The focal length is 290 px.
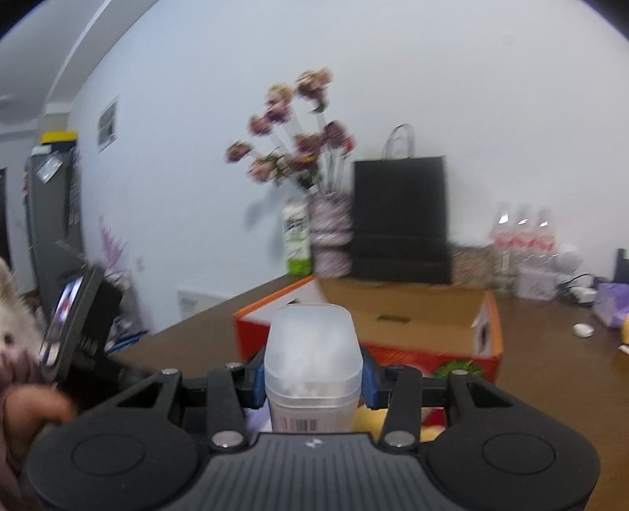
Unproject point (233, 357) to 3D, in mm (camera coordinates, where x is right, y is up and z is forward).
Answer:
(-127, -114, 433)

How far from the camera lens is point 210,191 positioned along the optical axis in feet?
3.826

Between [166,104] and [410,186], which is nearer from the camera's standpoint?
[410,186]

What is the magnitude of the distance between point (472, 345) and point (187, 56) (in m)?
1.678

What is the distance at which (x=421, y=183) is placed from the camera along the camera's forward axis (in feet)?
2.196

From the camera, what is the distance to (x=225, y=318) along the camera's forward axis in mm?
587

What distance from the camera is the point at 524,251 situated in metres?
0.620

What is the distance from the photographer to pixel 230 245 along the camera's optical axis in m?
1.182

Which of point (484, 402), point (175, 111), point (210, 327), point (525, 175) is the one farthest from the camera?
point (175, 111)

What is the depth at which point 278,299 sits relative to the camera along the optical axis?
488 millimetres

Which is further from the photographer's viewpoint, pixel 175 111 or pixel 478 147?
pixel 175 111

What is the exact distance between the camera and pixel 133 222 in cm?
153.9

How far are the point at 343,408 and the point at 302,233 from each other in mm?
817

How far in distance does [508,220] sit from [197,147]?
4.080 feet

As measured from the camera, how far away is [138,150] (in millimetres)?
1369

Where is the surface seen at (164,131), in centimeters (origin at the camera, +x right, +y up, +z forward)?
(-79.0, 79.5, 123.1)

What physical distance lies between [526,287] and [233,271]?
107.2cm

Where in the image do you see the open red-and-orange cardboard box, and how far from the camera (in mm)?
[393, 315], 546 mm

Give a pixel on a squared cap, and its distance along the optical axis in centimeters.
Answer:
(313,354), 10.7 centimeters
